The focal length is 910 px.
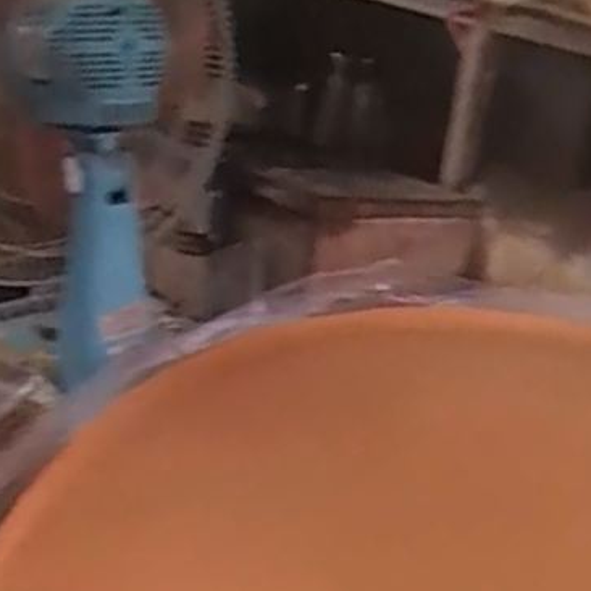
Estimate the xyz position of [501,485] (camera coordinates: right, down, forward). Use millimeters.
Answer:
(149, 138, 664)

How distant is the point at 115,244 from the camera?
844mm

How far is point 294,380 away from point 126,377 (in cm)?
14.2

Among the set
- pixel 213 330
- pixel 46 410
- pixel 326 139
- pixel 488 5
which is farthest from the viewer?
pixel 326 139

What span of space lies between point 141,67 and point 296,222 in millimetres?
272

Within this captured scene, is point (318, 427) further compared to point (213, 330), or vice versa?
point (213, 330)

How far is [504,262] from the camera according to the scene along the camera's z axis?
1.042 meters

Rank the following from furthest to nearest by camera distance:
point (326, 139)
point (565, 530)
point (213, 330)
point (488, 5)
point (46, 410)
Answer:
point (326, 139) > point (488, 5) > point (213, 330) > point (46, 410) > point (565, 530)

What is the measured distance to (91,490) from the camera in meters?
0.631

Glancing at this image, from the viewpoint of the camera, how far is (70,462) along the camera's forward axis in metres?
0.647

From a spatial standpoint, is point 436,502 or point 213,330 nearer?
point 436,502

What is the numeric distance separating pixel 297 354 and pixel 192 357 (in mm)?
92

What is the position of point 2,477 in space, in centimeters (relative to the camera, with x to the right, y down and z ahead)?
(-20.5, 12.7, 64.7)

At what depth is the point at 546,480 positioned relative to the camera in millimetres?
675

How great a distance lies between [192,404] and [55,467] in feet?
0.390

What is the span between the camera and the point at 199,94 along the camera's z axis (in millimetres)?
1052

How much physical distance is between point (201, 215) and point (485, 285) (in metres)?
0.340

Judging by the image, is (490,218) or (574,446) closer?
(574,446)

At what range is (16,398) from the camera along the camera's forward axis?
69.9cm

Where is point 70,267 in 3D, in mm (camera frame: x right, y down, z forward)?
(-218, -28, 887)

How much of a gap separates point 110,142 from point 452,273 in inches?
16.74

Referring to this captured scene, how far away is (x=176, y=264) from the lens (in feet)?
3.313

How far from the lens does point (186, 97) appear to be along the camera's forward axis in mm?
1062
